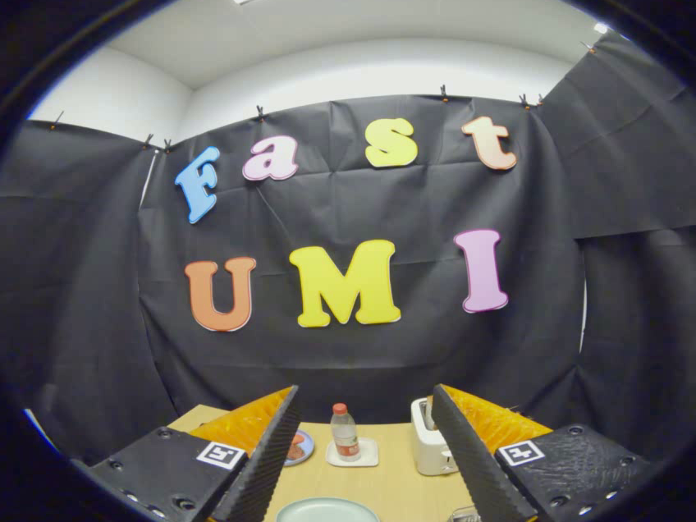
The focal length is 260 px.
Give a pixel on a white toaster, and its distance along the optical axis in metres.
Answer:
(430,450), 0.373 metres

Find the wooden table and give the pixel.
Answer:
[410,484]

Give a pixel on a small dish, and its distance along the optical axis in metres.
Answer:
(299,447), 0.554 metres

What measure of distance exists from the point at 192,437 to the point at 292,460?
0.67m

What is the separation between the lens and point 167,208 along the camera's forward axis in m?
1.00

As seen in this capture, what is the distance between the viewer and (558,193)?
752 mm

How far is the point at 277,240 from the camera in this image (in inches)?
36.97

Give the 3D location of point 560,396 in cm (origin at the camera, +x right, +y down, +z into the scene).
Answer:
(84.0, 61.0, 65.0)

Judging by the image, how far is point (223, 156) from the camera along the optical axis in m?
1.01

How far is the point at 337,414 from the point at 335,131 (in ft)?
3.63

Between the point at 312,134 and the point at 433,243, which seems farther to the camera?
the point at 312,134

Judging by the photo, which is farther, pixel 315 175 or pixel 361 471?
pixel 315 175

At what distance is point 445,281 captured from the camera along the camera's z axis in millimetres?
837

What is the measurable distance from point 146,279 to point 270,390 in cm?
76.0

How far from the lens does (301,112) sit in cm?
100.0

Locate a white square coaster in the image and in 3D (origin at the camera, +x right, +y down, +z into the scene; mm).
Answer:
(354, 454), at (4, 553, 489)

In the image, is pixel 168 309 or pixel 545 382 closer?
pixel 545 382

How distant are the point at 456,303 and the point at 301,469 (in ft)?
2.50

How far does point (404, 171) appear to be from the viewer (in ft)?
2.99

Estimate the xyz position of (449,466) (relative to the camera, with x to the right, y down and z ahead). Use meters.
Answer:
(0.204, 0.497, 0.355)

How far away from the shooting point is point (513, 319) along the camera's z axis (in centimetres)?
77.7
